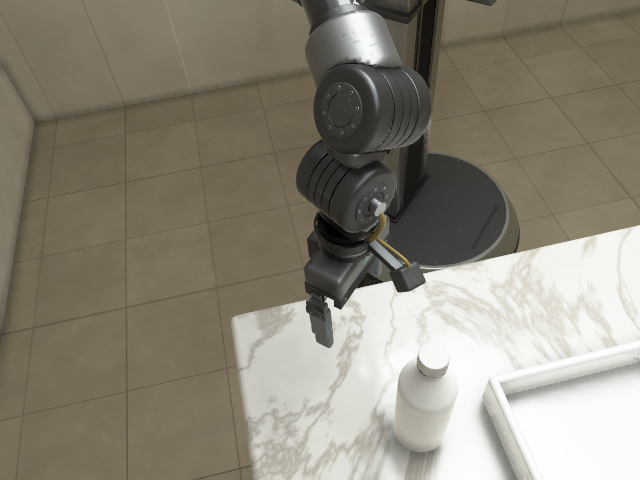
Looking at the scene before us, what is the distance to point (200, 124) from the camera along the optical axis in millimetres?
2414

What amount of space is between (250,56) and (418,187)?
1157 millimetres

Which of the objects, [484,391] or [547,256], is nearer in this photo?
[484,391]

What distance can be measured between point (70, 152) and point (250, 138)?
2.491ft

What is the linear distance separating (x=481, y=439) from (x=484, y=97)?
197.7cm

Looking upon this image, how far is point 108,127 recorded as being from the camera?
2.440 m

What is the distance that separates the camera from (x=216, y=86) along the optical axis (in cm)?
255.7

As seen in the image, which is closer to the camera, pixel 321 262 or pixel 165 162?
pixel 321 262

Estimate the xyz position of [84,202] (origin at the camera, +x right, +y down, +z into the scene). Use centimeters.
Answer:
(-90.8, -14.5, 216.2)

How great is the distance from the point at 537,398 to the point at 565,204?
4.782 ft

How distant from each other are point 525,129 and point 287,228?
106.1cm

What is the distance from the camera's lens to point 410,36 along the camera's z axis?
1.225 m

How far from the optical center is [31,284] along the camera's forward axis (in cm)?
193.0

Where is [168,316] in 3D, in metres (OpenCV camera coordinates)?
(-0.490, 0.248, 1.814)

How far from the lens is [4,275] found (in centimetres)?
191.3

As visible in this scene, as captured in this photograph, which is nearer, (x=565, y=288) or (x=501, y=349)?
(x=501, y=349)

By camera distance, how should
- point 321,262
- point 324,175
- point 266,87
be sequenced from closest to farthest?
point 324,175
point 321,262
point 266,87

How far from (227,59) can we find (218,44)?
82 mm

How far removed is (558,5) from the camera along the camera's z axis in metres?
2.633

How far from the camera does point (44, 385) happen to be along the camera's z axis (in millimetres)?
1688

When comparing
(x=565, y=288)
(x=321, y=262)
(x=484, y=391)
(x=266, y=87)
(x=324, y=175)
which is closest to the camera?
(x=324, y=175)

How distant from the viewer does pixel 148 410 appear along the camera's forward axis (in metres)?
1.618

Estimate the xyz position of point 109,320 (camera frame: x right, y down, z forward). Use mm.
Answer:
(-683, 261, 1819)
